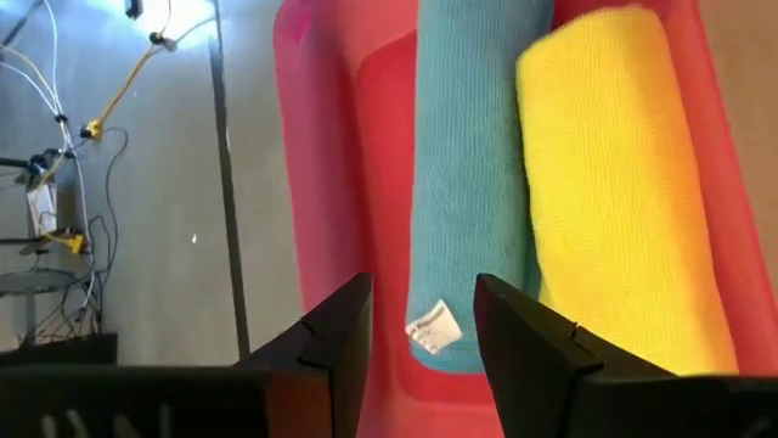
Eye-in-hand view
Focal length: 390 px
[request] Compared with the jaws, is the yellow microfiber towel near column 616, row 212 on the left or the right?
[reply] Looks like right.
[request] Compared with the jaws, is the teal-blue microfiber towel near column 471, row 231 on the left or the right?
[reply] Looks like right.
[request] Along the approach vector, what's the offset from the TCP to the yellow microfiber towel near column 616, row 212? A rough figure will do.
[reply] I'd say 4 cm.
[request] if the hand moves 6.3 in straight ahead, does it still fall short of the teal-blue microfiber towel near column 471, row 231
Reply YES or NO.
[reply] NO
